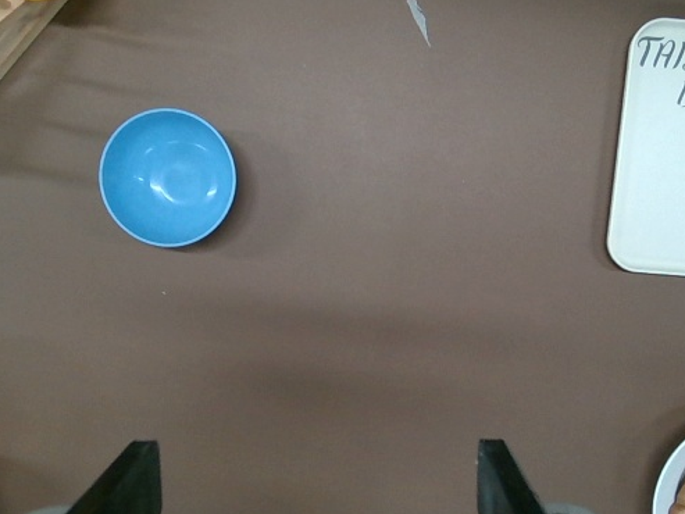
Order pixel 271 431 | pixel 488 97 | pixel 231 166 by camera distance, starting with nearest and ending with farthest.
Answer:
pixel 231 166 < pixel 488 97 < pixel 271 431

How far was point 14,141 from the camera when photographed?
57.6cm

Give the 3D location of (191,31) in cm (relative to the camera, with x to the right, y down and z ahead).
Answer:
(-15.9, -23.7, 56.1)

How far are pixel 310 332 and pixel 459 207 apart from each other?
0.208 meters

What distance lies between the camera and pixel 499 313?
0.578 meters

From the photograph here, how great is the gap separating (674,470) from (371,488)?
32.4 centimetres

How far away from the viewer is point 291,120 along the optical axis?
56.6cm

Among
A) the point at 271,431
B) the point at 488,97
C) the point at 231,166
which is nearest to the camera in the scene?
the point at 231,166

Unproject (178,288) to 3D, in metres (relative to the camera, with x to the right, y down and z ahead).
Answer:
(-0.177, 0.034, 0.585)

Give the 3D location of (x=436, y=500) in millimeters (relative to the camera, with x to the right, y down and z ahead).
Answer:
(105, 270, 596)

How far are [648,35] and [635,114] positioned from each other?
3.25 inches

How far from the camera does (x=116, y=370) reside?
1.954 ft

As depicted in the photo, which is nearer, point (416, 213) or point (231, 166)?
point (231, 166)

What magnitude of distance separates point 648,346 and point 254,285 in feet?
1.416

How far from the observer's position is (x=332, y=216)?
57.4 centimetres

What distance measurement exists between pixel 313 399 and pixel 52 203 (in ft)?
1.156

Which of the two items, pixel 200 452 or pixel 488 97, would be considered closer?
pixel 488 97

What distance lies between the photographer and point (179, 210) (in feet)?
1.848

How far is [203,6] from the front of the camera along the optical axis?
559 millimetres

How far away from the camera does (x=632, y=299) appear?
572 mm

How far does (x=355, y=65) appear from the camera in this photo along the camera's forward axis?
560 millimetres

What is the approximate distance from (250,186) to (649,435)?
513mm
